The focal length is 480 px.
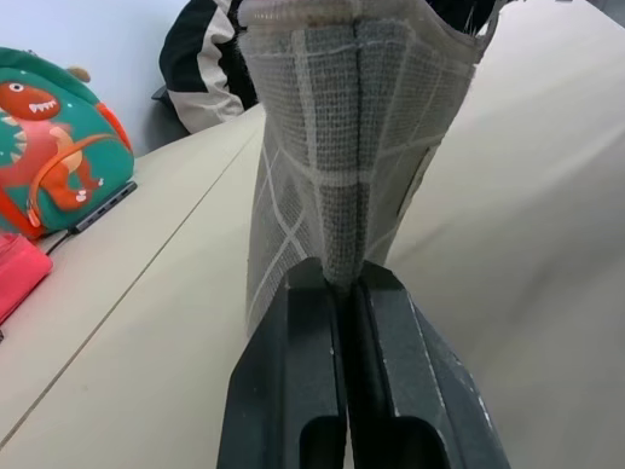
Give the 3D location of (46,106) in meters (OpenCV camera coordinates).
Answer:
(-0.401, -0.193, 0.688)

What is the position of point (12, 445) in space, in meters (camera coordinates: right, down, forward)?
(-0.170, 0.120, 0.252)

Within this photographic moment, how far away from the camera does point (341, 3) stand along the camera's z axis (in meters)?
0.06

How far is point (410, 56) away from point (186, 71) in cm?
88.6

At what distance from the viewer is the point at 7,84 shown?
66.4cm

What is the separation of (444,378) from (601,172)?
9.11 inches

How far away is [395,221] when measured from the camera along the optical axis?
0.11 m

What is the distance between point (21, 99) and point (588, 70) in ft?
2.33

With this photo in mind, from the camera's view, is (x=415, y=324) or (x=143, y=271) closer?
(x=415, y=324)

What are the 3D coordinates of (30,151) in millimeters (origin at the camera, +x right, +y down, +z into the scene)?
(-397, -117, 640)

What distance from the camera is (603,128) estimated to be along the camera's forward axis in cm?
28.1

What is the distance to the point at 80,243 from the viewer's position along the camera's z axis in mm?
553

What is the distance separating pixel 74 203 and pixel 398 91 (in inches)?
26.28

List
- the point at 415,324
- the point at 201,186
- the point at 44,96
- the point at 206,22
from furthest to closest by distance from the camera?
1. the point at 206,22
2. the point at 44,96
3. the point at 201,186
4. the point at 415,324

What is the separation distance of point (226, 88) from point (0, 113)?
394 mm

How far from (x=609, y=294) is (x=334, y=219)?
0.15 meters

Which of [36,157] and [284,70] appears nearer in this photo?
[284,70]

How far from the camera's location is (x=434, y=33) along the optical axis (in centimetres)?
7.6

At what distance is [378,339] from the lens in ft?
0.22

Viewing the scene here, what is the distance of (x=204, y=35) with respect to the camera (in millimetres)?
871

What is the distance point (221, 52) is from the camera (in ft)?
3.01

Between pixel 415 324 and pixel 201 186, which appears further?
pixel 201 186

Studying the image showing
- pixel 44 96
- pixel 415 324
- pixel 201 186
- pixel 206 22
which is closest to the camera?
pixel 415 324
